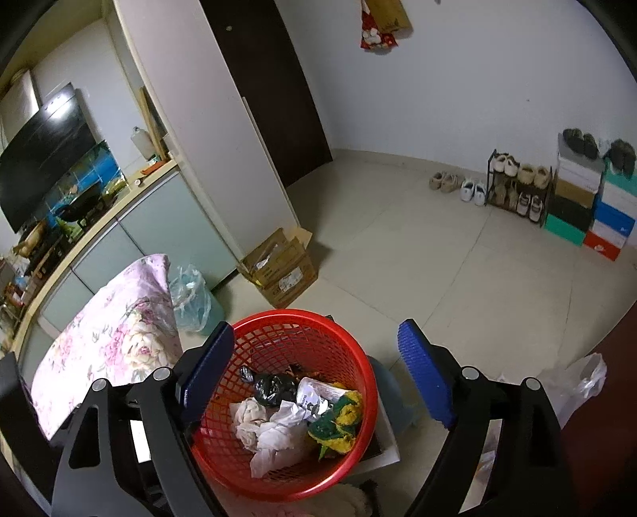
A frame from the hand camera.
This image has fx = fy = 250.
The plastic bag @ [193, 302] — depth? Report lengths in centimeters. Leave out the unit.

101.6

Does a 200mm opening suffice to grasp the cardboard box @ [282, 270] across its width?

No.

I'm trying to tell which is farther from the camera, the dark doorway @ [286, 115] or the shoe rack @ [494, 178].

dark doorway

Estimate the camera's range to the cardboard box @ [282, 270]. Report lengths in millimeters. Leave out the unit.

1059

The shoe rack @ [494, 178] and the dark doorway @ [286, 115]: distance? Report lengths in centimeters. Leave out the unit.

166.7

